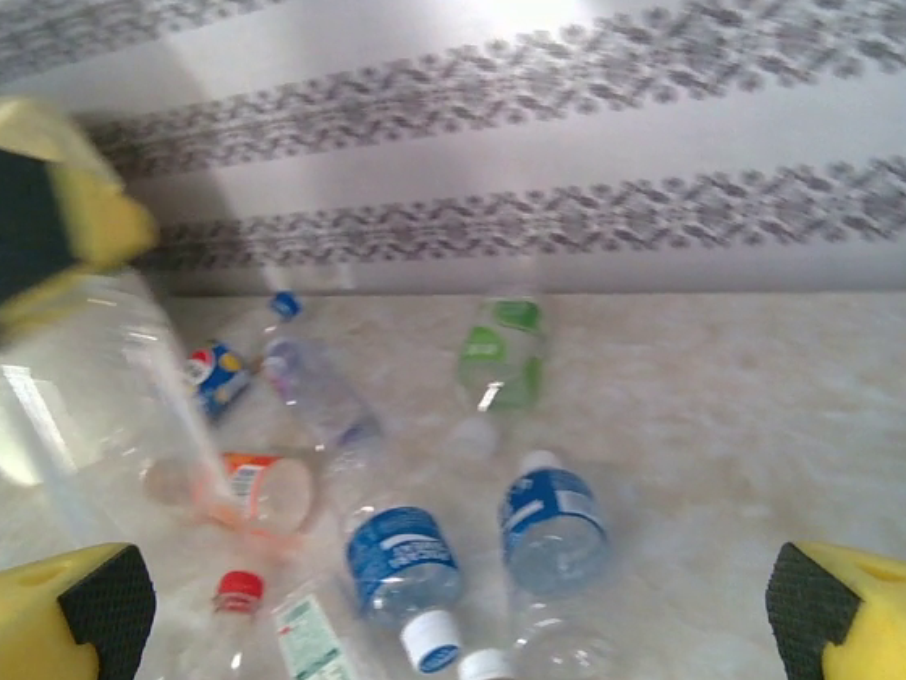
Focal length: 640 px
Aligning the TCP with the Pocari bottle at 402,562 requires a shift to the left.
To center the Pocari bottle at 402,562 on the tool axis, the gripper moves 0.033 m left and 0.210 m down.
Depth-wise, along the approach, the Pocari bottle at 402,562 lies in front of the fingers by 0.208 m.
